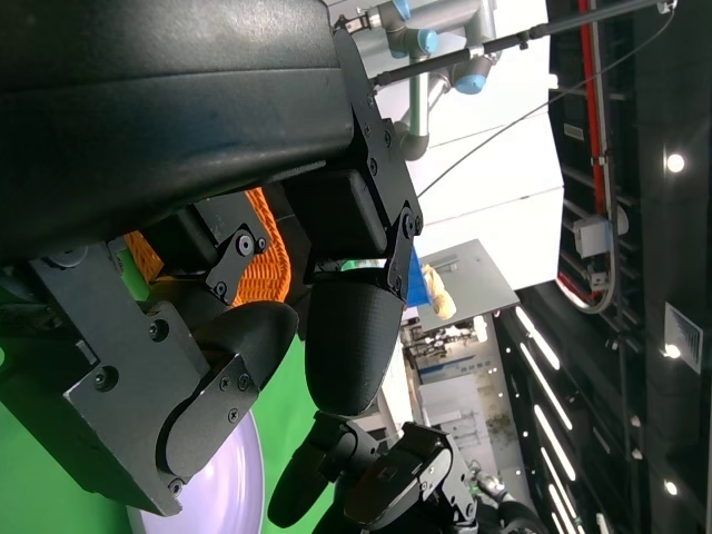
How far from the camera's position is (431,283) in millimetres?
1307

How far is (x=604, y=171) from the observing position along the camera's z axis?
3.679m

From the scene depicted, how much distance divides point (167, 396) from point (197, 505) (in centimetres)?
38.2

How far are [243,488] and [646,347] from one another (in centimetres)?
447.5

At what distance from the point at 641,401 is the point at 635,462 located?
80.6cm

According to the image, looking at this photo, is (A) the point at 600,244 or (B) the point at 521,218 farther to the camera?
(A) the point at 600,244

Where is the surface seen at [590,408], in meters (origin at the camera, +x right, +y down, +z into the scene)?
(2.734, 1.705, 5.228)

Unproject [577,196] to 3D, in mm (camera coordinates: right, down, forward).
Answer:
(2160, -721, 4382)

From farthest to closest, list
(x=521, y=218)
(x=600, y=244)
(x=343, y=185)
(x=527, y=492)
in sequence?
(x=527, y=492) > (x=600, y=244) > (x=521, y=218) > (x=343, y=185)

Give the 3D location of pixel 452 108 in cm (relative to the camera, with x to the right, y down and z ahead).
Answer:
(38.0, -68.5, 187.4)

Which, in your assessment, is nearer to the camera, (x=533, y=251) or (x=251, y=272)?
(x=251, y=272)

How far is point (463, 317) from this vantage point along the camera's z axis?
1.513 m

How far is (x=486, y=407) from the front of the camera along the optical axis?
18.727 feet

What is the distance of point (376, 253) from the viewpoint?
0.105 m

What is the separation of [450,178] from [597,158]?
2.344 metres

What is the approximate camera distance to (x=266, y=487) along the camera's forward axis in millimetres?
519

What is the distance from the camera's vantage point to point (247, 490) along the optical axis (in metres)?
0.447

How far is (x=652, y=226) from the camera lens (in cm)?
339.2

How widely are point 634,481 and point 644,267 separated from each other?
8.585ft

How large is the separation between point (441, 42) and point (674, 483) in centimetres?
452.5

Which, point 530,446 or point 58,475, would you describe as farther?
point 530,446

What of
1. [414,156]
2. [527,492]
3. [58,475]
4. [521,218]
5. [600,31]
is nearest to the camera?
[58,475]

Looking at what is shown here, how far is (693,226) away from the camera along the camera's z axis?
10.090 feet
